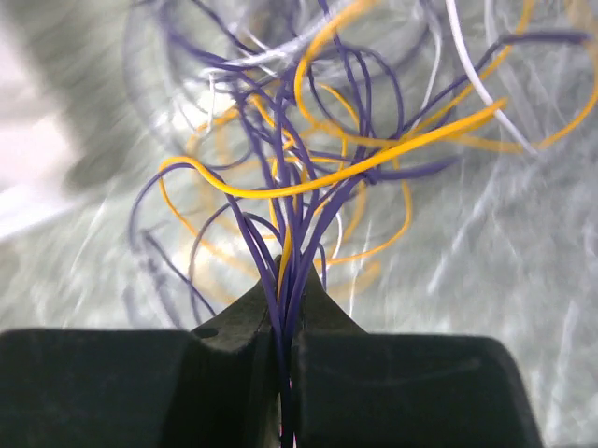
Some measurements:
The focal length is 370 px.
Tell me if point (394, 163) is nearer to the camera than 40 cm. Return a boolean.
true
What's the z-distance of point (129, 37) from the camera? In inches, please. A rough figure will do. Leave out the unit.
8
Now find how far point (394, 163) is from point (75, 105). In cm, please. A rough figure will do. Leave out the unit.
18
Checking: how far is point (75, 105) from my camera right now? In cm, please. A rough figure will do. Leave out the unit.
21
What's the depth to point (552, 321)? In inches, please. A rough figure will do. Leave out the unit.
8
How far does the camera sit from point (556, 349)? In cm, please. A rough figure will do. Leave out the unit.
22
